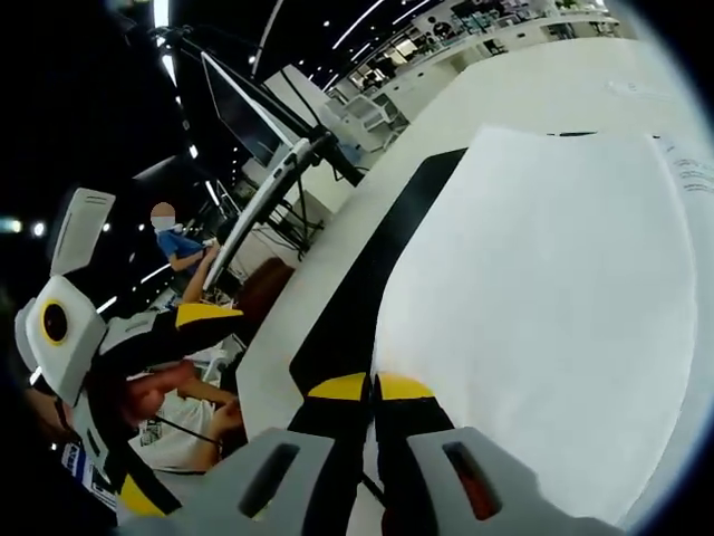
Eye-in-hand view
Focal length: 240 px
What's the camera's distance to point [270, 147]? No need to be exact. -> Depth: 35 centimeters.
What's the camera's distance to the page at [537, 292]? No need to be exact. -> Depth: 10 centimeters.
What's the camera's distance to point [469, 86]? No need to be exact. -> Depth: 39 centimeters.
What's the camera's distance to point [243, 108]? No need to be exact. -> Depth: 26 centimeters.
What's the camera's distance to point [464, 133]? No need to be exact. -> Depth: 26 centimeters.
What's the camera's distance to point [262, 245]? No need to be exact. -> Depth: 148 centimeters.
